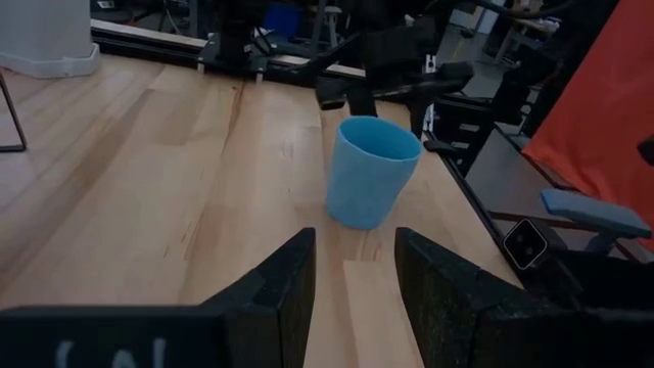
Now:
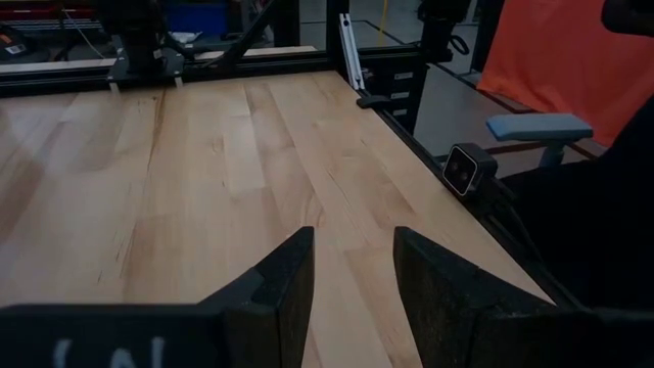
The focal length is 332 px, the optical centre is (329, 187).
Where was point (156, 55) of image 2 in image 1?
[246, 49]
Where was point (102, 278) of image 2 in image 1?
[168, 253]
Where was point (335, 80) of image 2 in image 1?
[403, 114]
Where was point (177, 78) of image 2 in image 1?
[259, 74]
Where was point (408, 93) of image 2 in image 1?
[468, 145]
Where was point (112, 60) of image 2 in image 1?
[202, 42]
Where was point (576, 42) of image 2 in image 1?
[638, 133]
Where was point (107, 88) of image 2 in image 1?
[194, 67]
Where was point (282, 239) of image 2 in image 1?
[339, 263]
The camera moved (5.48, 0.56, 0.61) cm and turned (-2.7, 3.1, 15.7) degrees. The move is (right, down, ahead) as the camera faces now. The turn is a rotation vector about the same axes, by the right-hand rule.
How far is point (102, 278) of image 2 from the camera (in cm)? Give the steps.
Same point in image 1: (168, 253)
Lens distortion: small
Corrected for the turn = (168, 253) rotated by (2.7, -3.1, -15.7) degrees = (170, 283)
Shift in x = 170 − 102 = 68 px
Pixels from centre = 170 − 329 = -159 px
Depth = (focal length × move right − pixels from centre × move ahead) / shift = (332 × 5.48 − (-159) × 0.61) / 68 = (1819.36 − (-96.99)) / 68 = 1916.35 / 68 = 28.2 cm
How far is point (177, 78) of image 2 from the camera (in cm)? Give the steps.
Same point in image 1: (259, 74)
Lens distortion: small
Corrected for the turn = (259, 74) rotated by (2.7, -3.1, -15.7) degrees = (208, 81)
Shift in x = 208 − 177 = 31 px
Pixels from centre = 208 − 329 = -121 px
Depth = (focal length × move right − pixels from centre × move ahead) / shift = (332 × 5.48 − (-121) × 0.61) / 31 = (1819.36 − (-73.81)) / 31 = 1893.17 / 31 = 61.1 cm
